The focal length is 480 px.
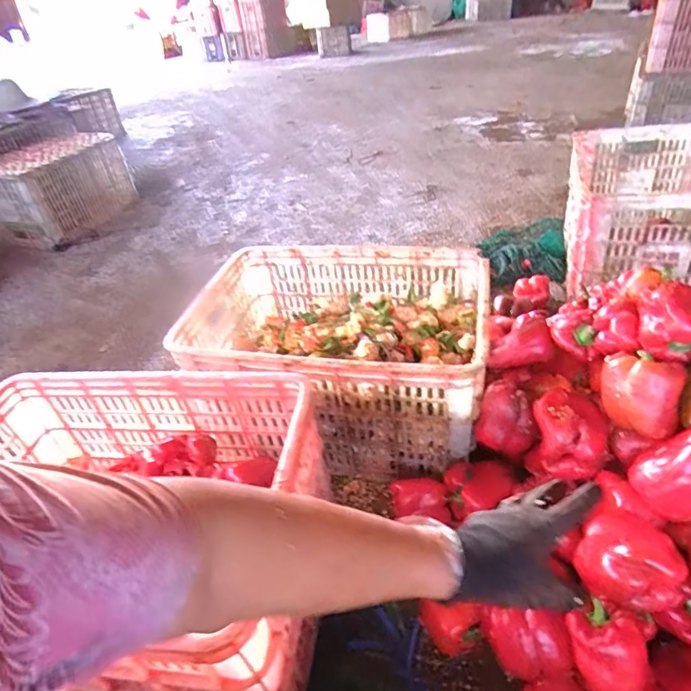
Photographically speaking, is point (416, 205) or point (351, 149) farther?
point (351, 149)

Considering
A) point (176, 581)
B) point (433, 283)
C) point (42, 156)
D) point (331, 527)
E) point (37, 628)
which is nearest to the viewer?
point (37, 628)

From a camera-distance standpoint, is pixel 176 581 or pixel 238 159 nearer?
pixel 176 581

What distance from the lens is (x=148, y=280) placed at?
5.142 ft

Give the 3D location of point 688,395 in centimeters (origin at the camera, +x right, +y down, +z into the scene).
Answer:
(41.4, 6.0, 57.7)

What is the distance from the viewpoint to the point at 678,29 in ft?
5.633

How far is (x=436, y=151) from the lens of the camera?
2.156m

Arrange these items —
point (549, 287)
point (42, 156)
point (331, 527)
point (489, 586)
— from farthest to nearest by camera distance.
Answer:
point (42, 156)
point (549, 287)
point (489, 586)
point (331, 527)

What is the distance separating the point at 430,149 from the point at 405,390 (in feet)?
5.845

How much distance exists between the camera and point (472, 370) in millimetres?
657

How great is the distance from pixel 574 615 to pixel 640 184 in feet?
4.196

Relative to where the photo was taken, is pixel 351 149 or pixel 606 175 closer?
pixel 606 175

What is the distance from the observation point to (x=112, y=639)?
0.735 feet

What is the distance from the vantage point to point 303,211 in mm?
1822

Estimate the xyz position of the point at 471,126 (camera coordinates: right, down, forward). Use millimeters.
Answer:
(644, -1120, 2438)

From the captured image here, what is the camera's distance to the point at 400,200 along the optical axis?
71.73 inches

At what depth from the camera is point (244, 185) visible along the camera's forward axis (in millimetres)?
2139

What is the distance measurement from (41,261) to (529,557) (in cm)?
195.3

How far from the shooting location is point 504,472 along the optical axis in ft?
2.379

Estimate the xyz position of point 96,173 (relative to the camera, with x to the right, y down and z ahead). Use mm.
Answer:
(-1006, -694, 1927)

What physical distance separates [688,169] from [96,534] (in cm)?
162.3

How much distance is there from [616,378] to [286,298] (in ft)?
2.223

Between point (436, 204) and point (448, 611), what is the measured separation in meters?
1.447
